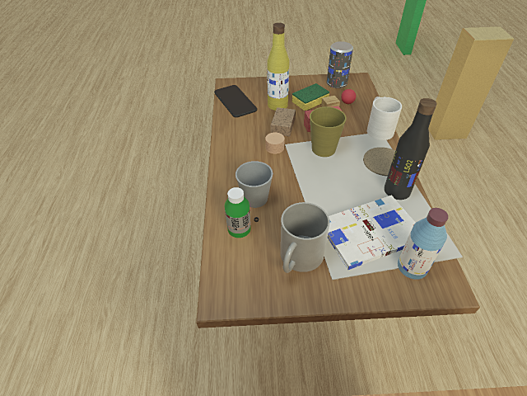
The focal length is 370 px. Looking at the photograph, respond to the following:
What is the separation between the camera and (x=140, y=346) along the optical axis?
135.6cm

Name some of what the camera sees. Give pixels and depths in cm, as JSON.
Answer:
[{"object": "cup", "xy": [254, 177], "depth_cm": 83.9}, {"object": "bottle", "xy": [277, 70], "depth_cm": 99.1}]

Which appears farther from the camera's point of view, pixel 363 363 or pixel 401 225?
pixel 363 363

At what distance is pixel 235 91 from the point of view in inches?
44.86

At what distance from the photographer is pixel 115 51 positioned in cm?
296.4

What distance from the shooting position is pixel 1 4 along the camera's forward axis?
12.166 ft

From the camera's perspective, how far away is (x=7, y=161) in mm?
2073

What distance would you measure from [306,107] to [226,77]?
1746 millimetres

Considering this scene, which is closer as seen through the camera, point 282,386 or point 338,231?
point 338,231

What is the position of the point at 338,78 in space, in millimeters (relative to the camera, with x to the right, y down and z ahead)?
(226, -362, 1129)

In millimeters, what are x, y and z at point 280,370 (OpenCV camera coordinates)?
(59, 599, 1289)

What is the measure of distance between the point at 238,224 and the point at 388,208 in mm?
325

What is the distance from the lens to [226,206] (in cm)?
72.0

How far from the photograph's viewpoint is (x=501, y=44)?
1.730m

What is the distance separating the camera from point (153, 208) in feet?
5.954

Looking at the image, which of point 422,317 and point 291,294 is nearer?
point 291,294

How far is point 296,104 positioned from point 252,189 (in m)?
0.434

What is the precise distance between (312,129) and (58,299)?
49.32 inches
